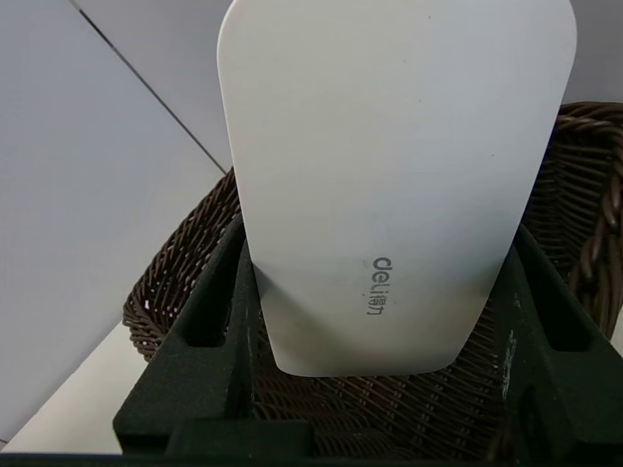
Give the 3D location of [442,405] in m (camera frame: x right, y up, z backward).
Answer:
(0.074, -0.097, -0.234)

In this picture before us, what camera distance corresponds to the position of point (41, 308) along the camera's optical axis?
49.3 centimetres

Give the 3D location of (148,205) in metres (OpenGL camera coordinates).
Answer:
(-0.206, 0.036, -0.548)

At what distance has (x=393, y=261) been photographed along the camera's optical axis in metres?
0.11

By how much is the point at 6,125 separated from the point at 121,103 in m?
0.12

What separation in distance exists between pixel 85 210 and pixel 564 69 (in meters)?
0.53

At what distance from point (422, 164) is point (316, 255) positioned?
1.48 inches

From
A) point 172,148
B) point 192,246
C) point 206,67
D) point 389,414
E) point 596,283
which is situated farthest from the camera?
point 172,148

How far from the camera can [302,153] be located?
0.311 ft

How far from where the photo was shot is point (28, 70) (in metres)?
0.45

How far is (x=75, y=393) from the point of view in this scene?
0.48m

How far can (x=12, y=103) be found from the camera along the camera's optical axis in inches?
17.56

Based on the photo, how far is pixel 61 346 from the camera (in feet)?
1.68

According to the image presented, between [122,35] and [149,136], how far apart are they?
114 millimetres

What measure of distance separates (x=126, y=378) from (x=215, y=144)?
297mm

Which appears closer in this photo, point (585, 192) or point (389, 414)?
point (585, 192)

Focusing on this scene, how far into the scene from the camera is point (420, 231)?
0.11 metres

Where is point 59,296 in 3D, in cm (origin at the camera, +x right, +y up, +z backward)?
(-29.2, -7.3, -50.2)

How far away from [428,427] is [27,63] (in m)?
0.50

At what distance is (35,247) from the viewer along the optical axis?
0.48m

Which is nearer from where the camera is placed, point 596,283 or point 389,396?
point 596,283

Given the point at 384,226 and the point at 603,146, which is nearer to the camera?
the point at 384,226

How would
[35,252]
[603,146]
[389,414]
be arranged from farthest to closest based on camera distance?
[35,252] > [389,414] > [603,146]
